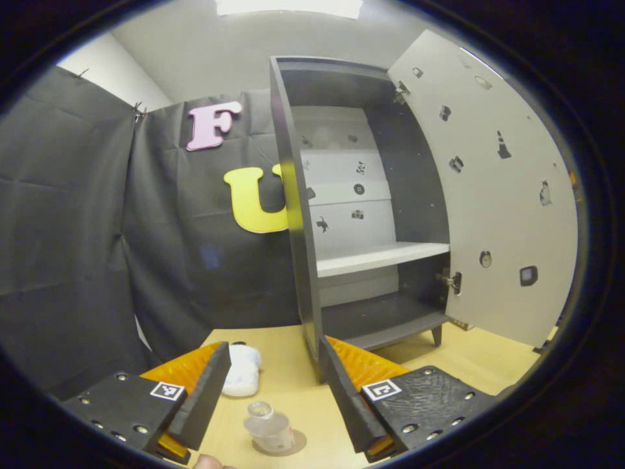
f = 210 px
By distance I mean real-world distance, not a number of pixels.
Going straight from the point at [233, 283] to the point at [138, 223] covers 53.7 cm.
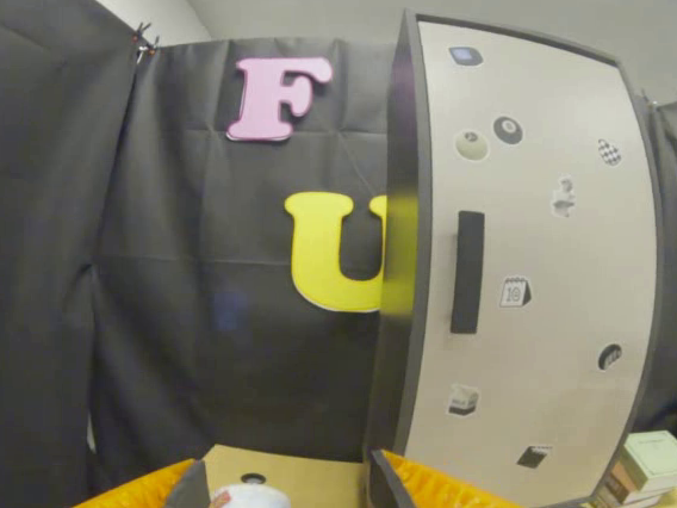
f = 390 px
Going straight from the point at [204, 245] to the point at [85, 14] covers 90.4 cm.
